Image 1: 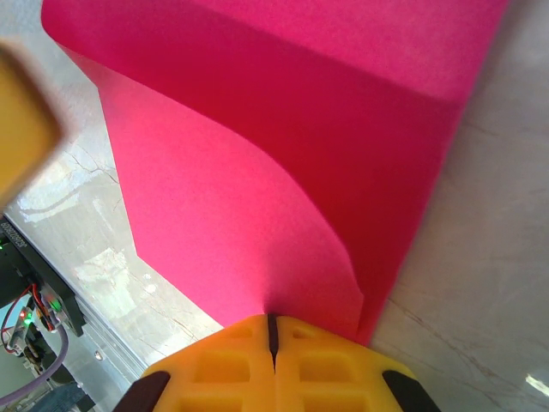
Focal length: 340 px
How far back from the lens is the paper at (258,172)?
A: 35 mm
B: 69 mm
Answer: B
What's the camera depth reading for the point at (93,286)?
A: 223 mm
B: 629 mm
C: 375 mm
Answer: A
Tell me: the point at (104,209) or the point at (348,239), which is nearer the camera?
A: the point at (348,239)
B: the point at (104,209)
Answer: A
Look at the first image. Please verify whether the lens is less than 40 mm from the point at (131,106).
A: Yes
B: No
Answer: B
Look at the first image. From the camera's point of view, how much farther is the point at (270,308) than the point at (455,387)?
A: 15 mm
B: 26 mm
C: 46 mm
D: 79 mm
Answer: B
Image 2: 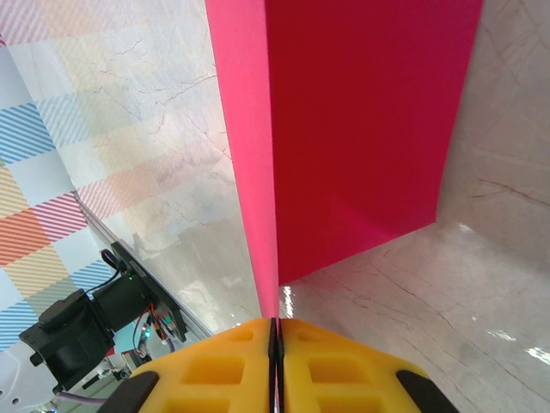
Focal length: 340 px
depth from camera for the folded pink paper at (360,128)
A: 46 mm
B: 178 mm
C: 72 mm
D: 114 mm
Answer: C
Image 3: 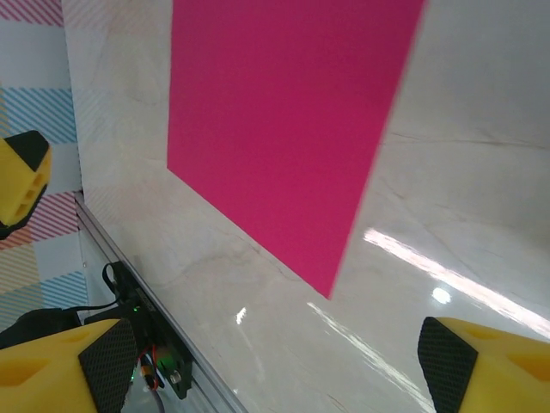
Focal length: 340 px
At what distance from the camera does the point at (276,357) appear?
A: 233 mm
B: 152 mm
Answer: A
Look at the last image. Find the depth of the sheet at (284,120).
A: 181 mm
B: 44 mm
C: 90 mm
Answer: A
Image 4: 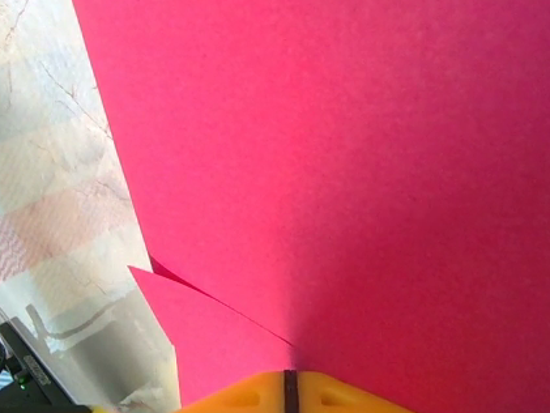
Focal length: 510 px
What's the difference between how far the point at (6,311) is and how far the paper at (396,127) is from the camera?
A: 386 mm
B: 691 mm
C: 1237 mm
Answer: A
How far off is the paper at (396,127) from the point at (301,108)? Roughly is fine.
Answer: 14 mm
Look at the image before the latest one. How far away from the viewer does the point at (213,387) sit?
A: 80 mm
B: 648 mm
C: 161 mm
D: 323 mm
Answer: D
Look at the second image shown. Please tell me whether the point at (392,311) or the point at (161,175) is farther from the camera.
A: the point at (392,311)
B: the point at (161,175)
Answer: B
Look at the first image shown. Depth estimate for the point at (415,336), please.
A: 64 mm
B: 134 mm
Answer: A
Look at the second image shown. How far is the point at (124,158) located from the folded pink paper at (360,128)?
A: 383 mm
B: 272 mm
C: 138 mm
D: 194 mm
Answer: B
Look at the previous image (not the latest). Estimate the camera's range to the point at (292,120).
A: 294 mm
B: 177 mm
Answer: B
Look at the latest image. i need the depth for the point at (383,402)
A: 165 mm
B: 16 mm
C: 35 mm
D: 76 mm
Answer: D
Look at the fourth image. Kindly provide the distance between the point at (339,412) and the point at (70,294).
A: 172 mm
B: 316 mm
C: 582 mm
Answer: A
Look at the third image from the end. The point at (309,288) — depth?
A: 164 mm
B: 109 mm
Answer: A
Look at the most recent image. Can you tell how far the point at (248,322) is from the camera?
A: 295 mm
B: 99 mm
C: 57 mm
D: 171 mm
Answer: B
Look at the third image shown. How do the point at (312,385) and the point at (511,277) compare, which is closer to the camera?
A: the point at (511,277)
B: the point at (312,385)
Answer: A
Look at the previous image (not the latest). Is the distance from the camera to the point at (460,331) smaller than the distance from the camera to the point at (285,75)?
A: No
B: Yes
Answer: B
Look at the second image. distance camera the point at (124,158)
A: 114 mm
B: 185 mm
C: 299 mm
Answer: C
